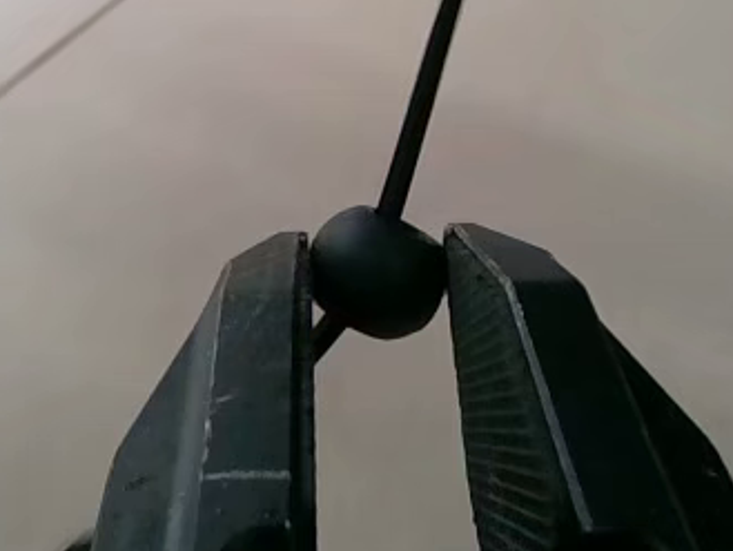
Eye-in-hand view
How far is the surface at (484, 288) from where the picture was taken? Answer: Roughly 8.5 centimeters
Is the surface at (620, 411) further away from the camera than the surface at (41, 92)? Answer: No
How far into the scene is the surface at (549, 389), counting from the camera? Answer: Roughly 7.0 centimeters
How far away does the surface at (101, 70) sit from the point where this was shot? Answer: Roughly 30.3 centimeters
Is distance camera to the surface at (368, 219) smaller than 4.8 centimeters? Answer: No
